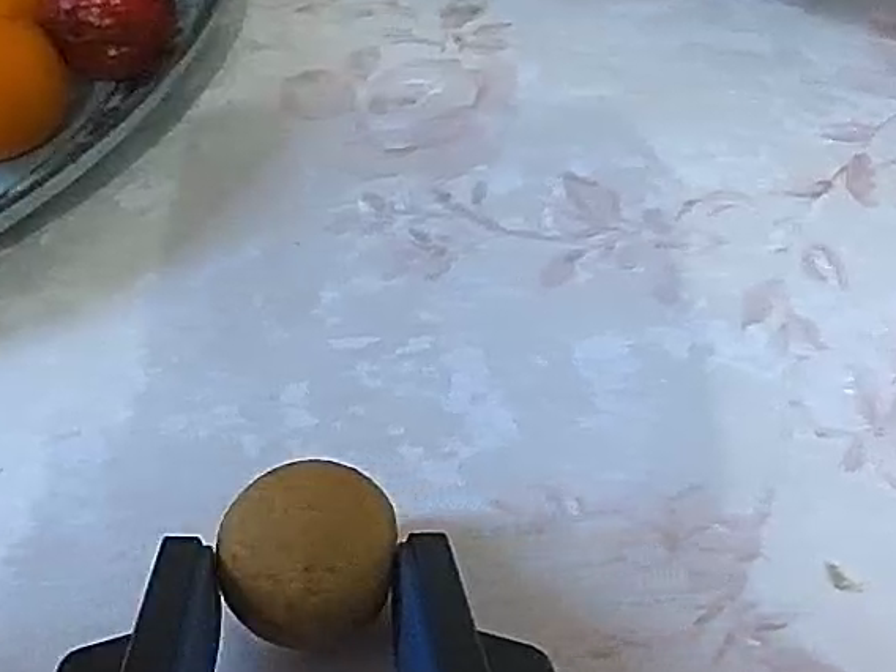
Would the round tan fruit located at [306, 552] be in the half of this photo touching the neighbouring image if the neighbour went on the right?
No.
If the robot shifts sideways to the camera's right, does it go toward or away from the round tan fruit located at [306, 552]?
Away from.
